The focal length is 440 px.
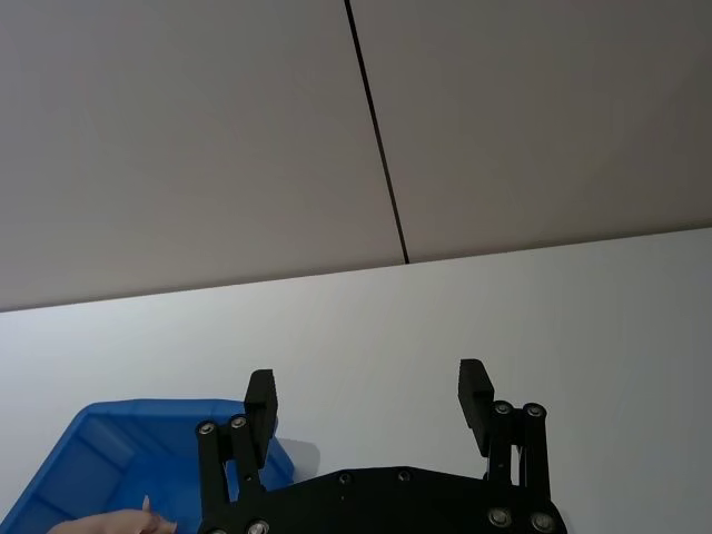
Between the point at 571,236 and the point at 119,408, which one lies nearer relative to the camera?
the point at 119,408

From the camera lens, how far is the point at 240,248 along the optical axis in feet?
1.732

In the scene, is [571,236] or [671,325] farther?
[571,236]

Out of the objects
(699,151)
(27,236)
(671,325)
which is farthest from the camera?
(27,236)

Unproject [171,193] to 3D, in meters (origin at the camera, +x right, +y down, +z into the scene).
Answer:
(-0.202, -0.083, 0.486)

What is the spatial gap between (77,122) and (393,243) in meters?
0.351

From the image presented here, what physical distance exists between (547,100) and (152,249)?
0.469 metres

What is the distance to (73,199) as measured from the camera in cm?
50.9

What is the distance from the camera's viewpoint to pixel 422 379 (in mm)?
383

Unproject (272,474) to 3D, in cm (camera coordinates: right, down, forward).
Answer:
(-5.8, 14.6, 30.8)

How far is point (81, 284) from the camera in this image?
0.603 meters

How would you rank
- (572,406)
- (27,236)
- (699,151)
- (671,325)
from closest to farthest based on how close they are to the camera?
1. (572,406)
2. (671,325)
3. (699,151)
4. (27,236)

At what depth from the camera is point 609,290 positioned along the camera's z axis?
397mm

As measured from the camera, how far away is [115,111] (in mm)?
431

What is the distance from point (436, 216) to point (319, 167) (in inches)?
5.19

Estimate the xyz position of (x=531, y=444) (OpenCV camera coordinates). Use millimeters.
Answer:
(56, 56, 137)

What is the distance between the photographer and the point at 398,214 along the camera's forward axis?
46.8cm

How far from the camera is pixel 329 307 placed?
1.573 feet

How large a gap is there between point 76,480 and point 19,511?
0.134 feet

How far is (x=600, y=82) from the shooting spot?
35.6cm

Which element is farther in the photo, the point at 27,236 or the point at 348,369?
the point at 27,236

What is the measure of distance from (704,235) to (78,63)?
61.3 cm

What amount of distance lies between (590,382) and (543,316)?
0.074 m
